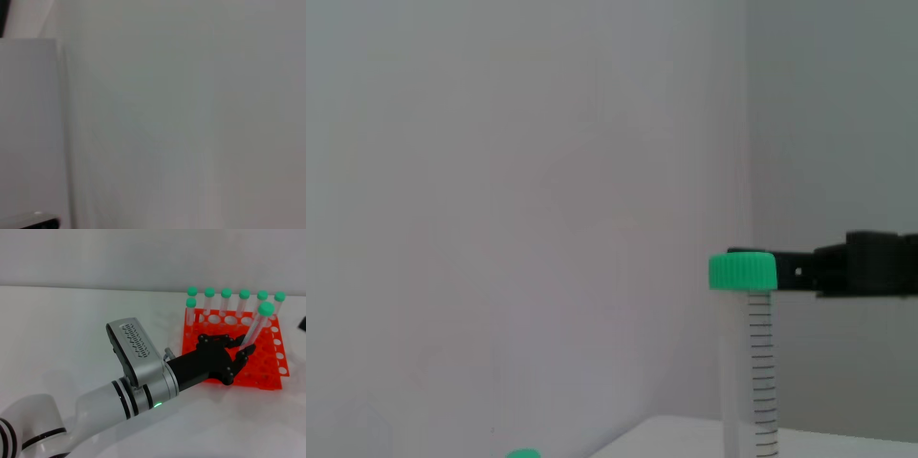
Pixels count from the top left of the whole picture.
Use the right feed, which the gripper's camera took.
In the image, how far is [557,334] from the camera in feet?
1.899

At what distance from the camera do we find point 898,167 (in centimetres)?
88.2

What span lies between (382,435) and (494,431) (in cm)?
11.1

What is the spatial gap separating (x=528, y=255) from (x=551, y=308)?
0.062m

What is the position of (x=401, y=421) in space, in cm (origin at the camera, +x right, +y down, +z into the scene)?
(-14.8, 13.8, 42.7)

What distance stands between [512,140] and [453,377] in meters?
0.216

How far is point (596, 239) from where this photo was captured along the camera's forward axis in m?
0.642

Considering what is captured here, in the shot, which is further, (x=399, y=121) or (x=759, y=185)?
(x=759, y=185)

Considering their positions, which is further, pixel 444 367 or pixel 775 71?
pixel 775 71

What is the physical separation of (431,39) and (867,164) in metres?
0.702

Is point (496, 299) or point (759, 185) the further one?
point (759, 185)

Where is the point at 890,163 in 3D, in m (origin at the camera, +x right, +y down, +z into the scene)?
(0.429, -0.104, 0.889)

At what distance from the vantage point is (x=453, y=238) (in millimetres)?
473

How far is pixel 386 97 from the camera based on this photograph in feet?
1.402

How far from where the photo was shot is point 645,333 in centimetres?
72.2

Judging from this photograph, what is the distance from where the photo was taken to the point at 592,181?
64.0 centimetres

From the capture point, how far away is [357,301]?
1.318 feet

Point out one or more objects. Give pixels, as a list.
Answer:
- tube (755,381)
